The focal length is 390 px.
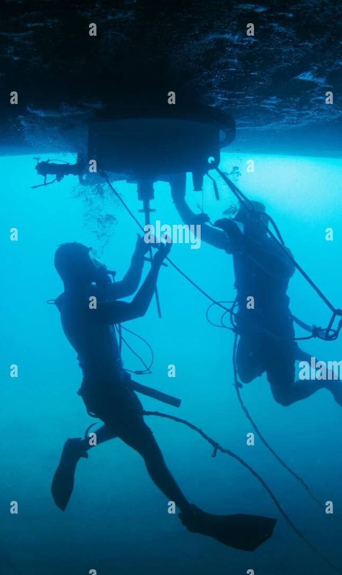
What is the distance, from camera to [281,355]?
18.1 ft

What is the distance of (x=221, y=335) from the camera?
45849 mm

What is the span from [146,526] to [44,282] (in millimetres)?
56799

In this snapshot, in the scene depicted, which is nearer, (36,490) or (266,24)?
(266,24)

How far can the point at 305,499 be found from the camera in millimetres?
7656

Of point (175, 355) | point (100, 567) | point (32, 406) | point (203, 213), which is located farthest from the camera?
point (175, 355)

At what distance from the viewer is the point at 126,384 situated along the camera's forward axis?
4.93 m

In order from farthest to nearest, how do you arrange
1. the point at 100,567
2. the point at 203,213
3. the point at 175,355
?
the point at 175,355
the point at 100,567
the point at 203,213

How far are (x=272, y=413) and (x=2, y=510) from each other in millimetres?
9569

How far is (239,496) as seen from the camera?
7995 mm

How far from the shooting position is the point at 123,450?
37.9ft

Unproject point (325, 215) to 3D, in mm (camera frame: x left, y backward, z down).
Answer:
(-21190, -52292, -9939)

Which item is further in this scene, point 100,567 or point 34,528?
point 34,528

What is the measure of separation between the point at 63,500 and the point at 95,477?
5.28 meters

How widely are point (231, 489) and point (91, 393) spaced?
5.02 meters

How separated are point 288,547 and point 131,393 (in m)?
4.09

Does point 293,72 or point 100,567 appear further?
point 100,567

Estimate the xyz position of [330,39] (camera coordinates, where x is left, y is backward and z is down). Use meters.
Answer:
(-1.06, -2.45, -1.64)

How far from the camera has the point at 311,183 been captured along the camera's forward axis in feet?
134

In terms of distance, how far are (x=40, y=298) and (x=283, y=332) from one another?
57019mm

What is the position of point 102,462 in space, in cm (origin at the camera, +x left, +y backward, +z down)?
(180, -1062, 460)

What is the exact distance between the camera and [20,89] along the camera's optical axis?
3164 millimetres

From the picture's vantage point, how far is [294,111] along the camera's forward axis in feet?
13.5
